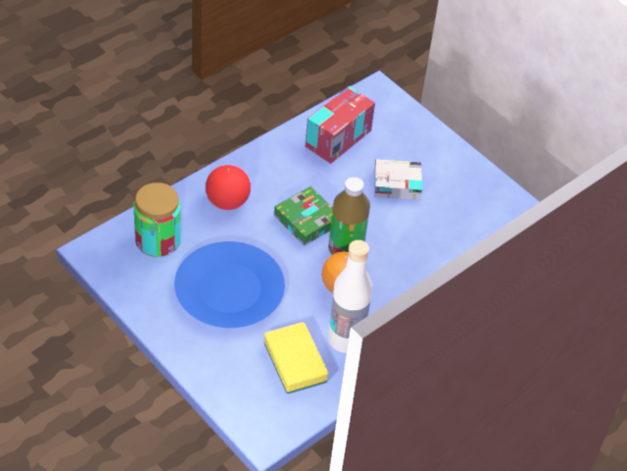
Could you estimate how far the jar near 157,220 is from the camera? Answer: Roughly 7.3 ft.
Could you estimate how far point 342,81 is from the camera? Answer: Roughly 13.0 ft.
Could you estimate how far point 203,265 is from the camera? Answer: Roughly 7.5 ft.
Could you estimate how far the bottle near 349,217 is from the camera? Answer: Roughly 7.3 ft.
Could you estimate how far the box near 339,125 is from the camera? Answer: Roughly 8.0 ft.
